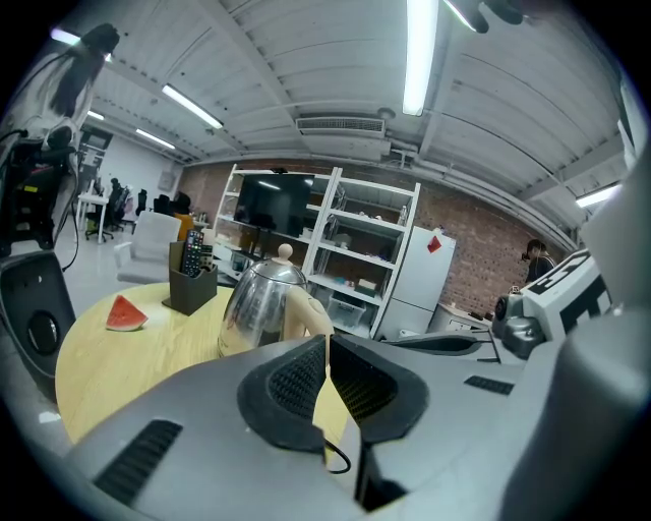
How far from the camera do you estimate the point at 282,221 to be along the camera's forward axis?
5.515 feet

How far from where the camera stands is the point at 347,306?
1617 millimetres

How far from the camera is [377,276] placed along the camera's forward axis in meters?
2.17

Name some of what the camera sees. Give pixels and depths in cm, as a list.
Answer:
- kettle (259, 306): 19.4 cm

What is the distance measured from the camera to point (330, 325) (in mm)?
178

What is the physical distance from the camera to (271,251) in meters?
2.70

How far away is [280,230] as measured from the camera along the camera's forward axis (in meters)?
1.69

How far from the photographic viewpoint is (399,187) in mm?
2146

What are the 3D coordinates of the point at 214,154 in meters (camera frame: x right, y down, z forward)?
(-3.292, -3.139, 3.386)

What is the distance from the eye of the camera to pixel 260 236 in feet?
7.42

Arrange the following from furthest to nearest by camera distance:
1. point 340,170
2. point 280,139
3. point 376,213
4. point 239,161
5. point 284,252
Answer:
point 239,161 → point 280,139 → point 376,213 → point 340,170 → point 284,252

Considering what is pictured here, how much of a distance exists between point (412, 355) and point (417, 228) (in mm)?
1783

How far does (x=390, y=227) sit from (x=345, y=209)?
3.278ft

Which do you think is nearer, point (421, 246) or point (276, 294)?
point (276, 294)

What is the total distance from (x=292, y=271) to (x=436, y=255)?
5.726 ft

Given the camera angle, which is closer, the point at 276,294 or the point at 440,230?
the point at 276,294

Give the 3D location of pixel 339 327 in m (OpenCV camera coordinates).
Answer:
(0.153, 0.767, 1.673)

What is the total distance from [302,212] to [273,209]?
0.44 m
